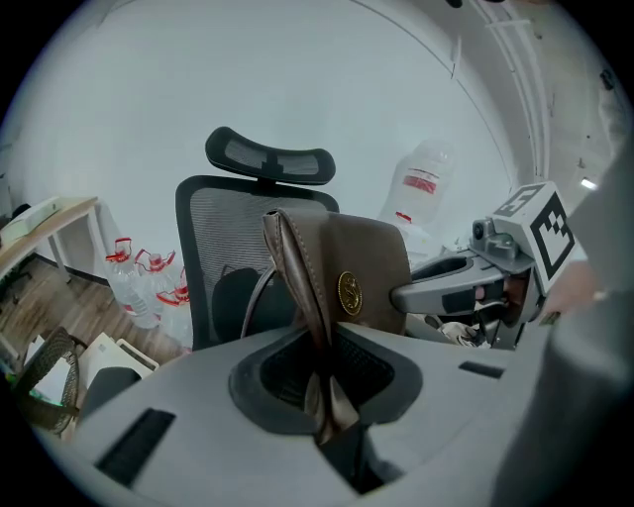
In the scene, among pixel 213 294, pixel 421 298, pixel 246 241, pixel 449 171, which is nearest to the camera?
pixel 421 298

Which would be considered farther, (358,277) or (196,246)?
(196,246)

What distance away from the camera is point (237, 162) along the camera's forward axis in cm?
32.1

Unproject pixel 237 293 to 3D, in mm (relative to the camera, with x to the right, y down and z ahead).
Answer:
(-222, 116, 372)

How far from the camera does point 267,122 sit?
50.7 centimetres

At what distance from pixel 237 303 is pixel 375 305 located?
1.236 feet

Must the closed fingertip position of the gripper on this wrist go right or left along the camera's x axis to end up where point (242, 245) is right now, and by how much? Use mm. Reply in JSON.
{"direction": "left", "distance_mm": 225}

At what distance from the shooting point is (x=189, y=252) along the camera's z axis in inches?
12.72

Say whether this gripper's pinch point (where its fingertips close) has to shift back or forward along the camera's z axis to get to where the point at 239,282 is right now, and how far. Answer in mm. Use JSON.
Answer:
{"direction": "forward", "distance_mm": 268}

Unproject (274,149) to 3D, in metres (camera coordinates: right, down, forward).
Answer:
(-0.140, -0.330, 0.416)

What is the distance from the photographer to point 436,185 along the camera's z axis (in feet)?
1.996

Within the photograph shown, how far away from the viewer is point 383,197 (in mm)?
840

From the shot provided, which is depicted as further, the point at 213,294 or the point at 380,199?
the point at 380,199

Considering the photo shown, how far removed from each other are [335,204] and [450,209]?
1.205 metres

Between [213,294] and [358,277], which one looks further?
[213,294]

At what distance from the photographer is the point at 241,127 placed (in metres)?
0.486

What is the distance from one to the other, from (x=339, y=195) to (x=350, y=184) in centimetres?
8.4

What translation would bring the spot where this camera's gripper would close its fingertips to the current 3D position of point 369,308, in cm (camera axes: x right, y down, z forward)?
(3.7, -0.2, 1.6)

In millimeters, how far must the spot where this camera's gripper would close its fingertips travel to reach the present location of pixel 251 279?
347

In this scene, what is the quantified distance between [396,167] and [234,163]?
85.1 cm

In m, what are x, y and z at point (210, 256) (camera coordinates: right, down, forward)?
(-0.293, 0.015, 0.354)

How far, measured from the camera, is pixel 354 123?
0.590 metres

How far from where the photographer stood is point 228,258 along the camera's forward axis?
37.4 cm

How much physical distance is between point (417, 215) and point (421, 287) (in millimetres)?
805

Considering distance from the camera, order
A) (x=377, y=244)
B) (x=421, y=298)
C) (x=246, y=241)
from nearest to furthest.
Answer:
(x=421, y=298)
(x=377, y=244)
(x=246, y=241)

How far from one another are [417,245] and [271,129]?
0.908 metres

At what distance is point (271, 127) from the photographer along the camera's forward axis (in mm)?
523
